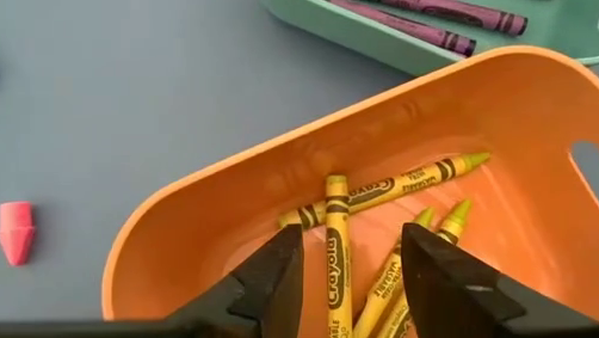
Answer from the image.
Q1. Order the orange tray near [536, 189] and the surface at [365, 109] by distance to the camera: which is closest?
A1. The surface at [365, 109]

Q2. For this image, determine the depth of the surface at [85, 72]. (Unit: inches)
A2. Approx. 7.3 inches

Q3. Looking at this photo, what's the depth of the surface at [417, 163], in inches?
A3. Approx. 6.4 inches

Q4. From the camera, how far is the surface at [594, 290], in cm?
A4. Approx. 13.4 centimetres

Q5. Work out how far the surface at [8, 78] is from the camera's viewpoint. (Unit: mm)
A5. Approx. 186 millimetres

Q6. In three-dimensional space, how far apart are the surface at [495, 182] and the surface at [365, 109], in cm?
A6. Approx. 8.5 centimetres

